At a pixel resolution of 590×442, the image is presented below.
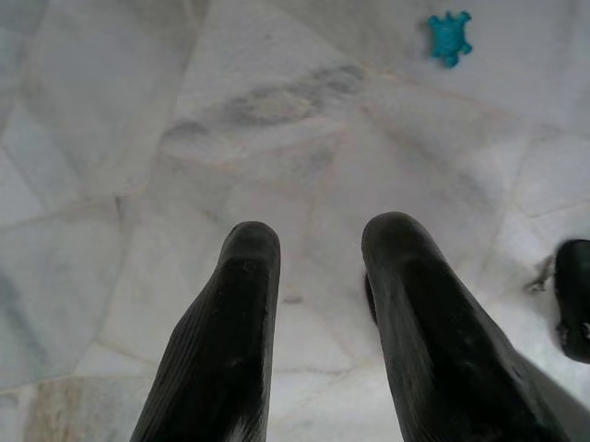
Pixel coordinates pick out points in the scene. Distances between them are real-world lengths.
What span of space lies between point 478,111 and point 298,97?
0.306 meters

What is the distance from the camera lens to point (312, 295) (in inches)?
25.51

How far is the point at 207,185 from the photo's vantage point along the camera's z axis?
67.5 cm

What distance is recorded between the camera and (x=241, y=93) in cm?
67.0

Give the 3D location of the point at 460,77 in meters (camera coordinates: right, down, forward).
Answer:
(0.269, -0.245, 0.625)

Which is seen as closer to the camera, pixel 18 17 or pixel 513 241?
pixel 513 241

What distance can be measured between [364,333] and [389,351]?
1.928 feet

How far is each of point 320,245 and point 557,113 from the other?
0.447 meters

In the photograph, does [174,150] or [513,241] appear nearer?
[513,241]

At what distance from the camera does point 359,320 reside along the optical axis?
638 mm

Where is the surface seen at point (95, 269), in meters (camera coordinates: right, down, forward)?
(-0.384, 0.086, 0.699)

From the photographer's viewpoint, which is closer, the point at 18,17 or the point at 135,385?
the point at 135,385

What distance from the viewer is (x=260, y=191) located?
2.174 ft

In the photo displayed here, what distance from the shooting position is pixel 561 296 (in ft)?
1.986

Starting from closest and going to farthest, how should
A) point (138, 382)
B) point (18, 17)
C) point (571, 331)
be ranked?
point (571, 331) → point (138, 382) → point (18, 17)

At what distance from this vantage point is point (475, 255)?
24.56 inches

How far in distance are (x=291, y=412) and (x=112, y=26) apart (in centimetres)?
82.8

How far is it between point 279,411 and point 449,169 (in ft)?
1.662

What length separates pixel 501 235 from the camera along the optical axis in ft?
2.035

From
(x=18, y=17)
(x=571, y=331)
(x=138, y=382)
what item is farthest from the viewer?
(x=18, y=17)

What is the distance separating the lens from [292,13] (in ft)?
2.168

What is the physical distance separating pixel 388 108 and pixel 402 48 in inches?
4.14

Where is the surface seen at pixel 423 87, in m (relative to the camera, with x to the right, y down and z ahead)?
(0.209, -0.230, 0.632)
